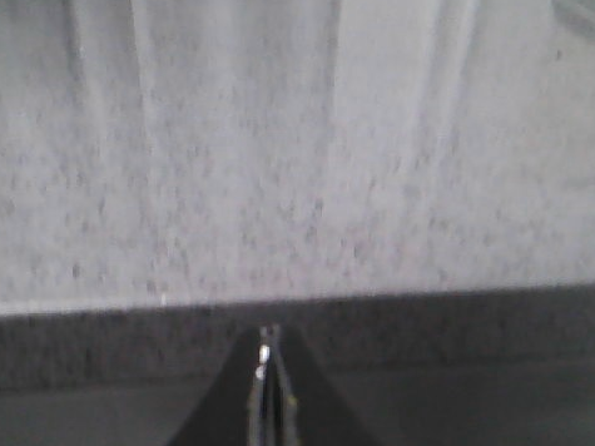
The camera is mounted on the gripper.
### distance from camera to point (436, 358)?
230 mm

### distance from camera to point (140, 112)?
307 mm

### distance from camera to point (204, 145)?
283 mm

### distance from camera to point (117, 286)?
204 mm

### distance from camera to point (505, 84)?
359 mm

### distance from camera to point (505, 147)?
297 mm

